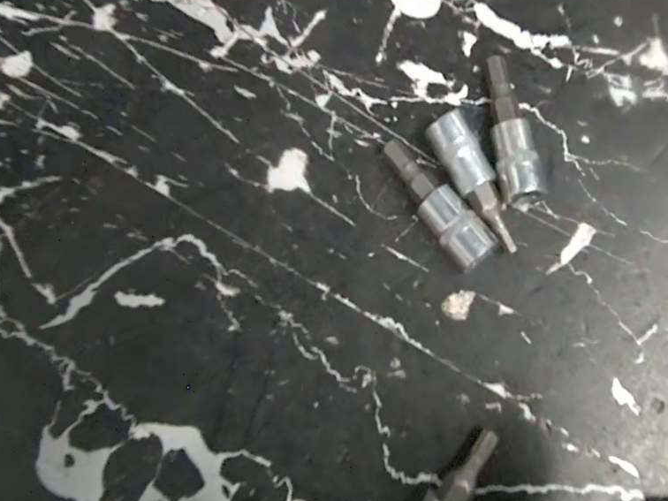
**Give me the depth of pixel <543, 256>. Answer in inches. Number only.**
5.3

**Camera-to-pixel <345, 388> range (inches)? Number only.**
5.5

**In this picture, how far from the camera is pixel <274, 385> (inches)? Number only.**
5.6

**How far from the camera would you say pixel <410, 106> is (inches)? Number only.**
5.7

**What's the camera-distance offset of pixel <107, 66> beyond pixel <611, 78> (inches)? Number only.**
1.0

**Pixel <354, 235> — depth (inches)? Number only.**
5.7

